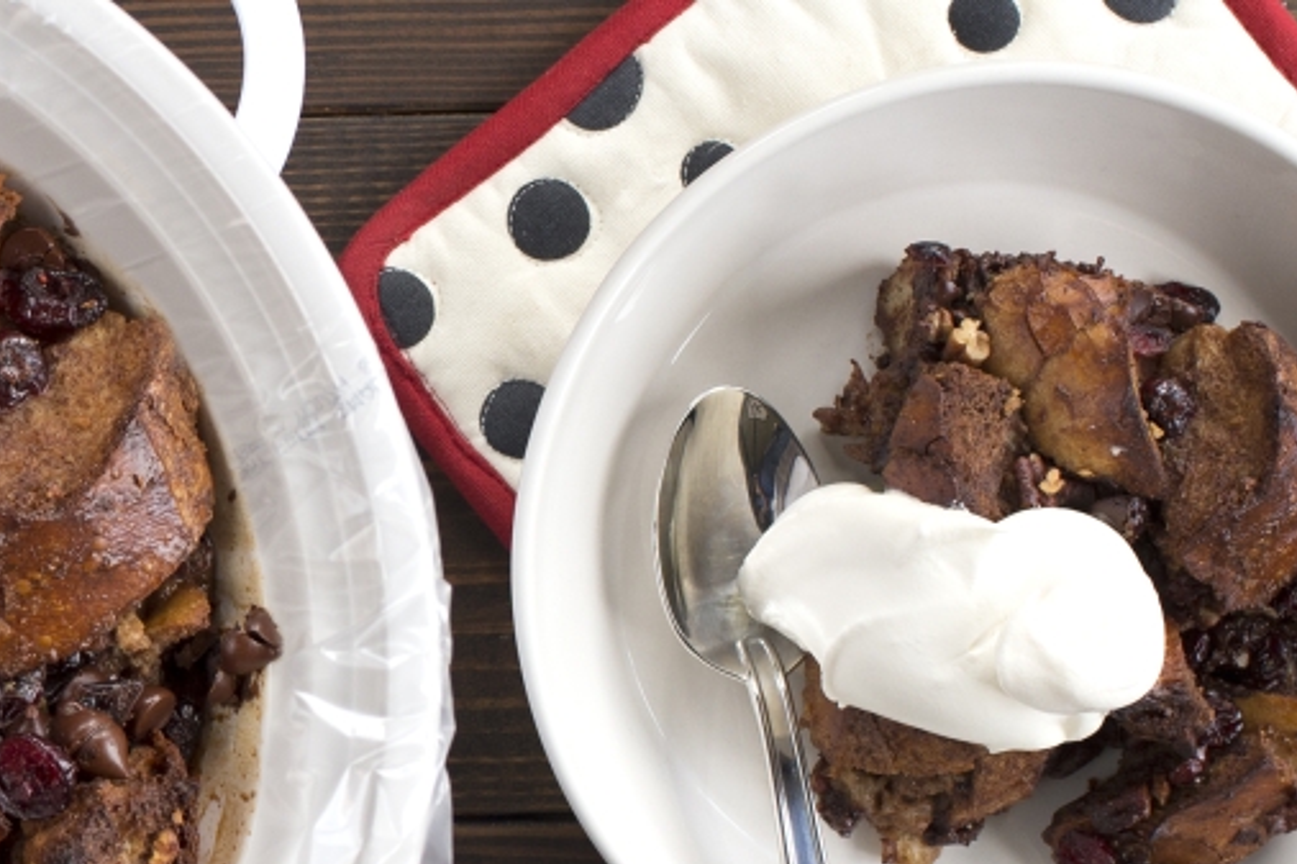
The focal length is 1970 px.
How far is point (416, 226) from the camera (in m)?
0.392
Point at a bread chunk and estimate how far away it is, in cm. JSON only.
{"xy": [75, 498], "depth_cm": 31.6}
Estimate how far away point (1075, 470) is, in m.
0.358
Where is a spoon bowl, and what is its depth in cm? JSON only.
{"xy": [724, 519], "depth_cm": 37.8}
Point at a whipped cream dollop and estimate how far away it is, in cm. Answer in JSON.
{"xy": [959, 614], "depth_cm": 33.6}
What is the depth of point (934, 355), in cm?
36.3
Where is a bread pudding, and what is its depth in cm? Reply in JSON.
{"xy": [1185, 516], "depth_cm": 35.7}
